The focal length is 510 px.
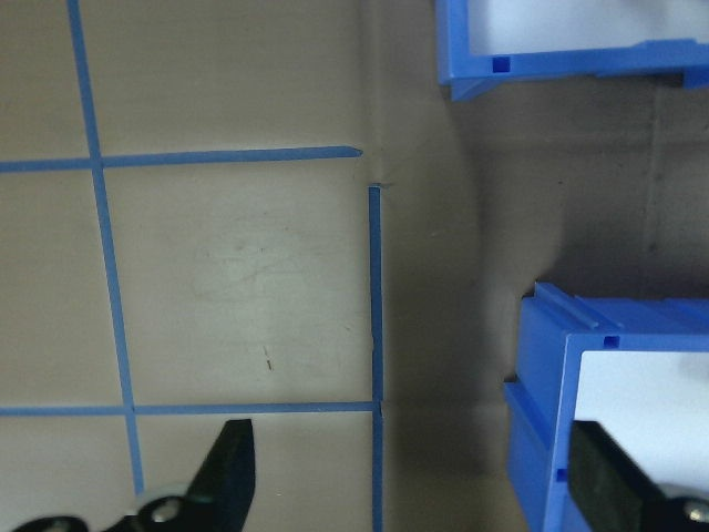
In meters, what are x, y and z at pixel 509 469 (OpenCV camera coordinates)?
(0.143, 0.194, 0.489)

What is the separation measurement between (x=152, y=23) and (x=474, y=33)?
0.854 feet

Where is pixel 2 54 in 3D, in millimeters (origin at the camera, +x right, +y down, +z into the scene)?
(-298, -177, 426)

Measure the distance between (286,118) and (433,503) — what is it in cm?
39.1

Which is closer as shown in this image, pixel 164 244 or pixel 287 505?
pixel 164 244

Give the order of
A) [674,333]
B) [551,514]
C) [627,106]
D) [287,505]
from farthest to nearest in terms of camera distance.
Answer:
1. [287,505]
2. [627,106]
3. [551,514]
4. [674,333]

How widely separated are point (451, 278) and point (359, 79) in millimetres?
188

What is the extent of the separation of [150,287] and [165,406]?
0.385 feet

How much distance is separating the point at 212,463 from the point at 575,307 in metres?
0.335

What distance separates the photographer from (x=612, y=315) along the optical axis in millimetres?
383

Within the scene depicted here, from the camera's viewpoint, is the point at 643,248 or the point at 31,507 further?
the point at 31,507

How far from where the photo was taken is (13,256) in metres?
0.463

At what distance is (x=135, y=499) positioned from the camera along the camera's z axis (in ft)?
1.678

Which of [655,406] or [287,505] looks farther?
[287,505]

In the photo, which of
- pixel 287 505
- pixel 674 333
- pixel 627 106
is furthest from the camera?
pixel 287 505

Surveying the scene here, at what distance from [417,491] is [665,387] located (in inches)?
9.69

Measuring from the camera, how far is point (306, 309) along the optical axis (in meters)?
0.467

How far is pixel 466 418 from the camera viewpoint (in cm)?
48.6

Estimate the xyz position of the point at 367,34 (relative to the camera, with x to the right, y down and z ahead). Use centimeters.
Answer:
(0.6, -18.8, 41.7)

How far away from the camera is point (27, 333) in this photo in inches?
18.83

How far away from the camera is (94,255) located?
1.513 ft

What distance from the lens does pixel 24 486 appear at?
0.513m

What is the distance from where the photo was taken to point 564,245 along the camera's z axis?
44.9 centimetres
